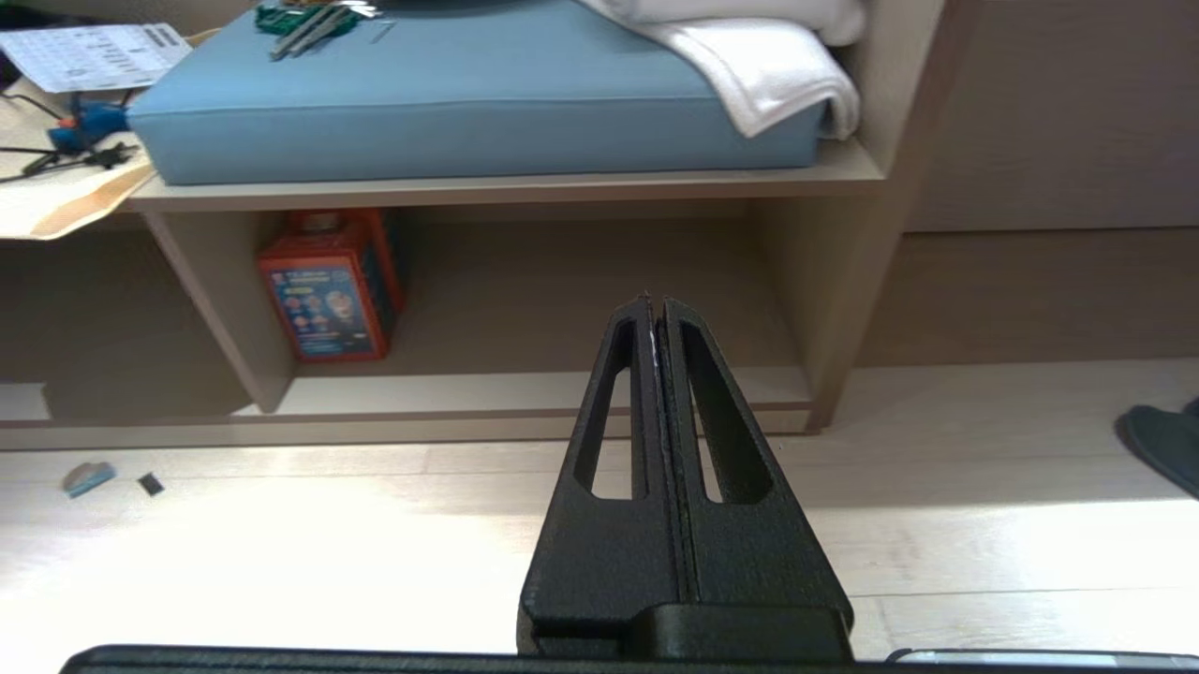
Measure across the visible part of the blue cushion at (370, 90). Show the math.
Actual size ≈ 57.2 cm
Edge pixels: (142, 97), (705, 80)
Size in the image = √((705 − 142)² + (97 − 80)²) = 563 px
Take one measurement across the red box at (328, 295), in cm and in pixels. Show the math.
Actual size ≈ 19.7 cm
Edge pixels: (313, 231), (344, 359)
Size in the image = √((344 − 313)² + (359 − 231)²) = 132 px
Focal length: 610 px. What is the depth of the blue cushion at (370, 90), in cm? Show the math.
Distance from the camera = focal length × actual size ÷ size in the image = 610 × 57.2 ÷ 563 = 62.0 cm
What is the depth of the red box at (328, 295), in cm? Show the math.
Distance from the camera = focal length × actual size ÷ size in the image = 610 × 19.7 ÷ 132 = 91.0 cm
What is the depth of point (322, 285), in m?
0.853
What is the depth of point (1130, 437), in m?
0.904
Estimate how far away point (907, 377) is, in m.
1.007
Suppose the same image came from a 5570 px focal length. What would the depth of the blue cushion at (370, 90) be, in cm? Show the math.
Distance from the camera = focal length × actual size ÷ size in the image = 5570 × 57.2 ÷ 563 = 565.9 cm
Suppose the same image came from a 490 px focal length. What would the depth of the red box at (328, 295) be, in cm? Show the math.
Distance from the camera = focal length × actual size ÷ size in the image = 490 × 19.7 ÷ 132 = 73.1 cm
